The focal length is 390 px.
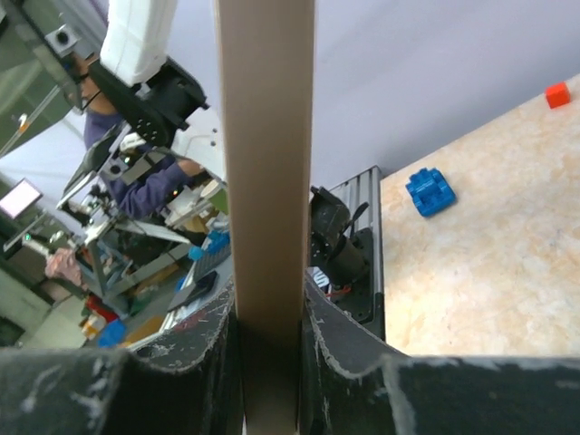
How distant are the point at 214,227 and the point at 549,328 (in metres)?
0.916

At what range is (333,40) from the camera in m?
0.699

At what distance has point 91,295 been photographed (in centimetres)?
369.1

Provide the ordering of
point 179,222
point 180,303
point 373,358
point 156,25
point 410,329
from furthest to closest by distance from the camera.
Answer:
point 179,222, point 180,303, point 410,329, point 156,25, point 373,358

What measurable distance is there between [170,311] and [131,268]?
3.046 meters

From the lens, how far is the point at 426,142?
30.82 inches

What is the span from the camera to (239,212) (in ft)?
0.276

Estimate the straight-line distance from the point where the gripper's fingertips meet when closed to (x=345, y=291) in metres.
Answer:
0.454

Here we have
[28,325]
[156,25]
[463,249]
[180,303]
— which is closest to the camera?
[156,25]

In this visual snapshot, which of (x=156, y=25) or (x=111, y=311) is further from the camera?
(x=111, y=311)

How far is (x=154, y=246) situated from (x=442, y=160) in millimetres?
3225

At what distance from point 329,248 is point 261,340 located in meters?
0.442

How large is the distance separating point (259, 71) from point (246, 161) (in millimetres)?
18

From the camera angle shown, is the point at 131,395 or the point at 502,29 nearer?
the point at 131,395

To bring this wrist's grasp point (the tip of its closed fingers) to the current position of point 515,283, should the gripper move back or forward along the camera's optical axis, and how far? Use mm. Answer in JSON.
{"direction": "forward", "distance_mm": 277}

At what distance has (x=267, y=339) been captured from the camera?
10.0 cm

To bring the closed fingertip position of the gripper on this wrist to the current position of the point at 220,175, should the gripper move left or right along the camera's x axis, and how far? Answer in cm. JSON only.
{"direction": "left", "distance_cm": 8.8}

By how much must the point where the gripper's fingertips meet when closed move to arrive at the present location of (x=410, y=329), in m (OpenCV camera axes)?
(0.151, 0.113, 0.324)

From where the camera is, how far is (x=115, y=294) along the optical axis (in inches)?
147.45

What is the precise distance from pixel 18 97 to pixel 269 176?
4429 millimetres

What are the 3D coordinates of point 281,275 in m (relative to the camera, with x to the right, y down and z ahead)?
(-0.002, 0.014, 0.092)

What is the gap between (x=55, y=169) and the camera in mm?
3448

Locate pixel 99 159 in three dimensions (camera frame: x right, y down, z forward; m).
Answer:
(-0.393, -0.118, 0.797)

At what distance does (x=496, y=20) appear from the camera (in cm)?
63.9

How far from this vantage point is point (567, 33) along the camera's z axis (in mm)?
633

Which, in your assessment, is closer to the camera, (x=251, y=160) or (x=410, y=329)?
(x=251, y=160)

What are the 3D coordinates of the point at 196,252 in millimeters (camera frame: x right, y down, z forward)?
(-263, 98, 1092)
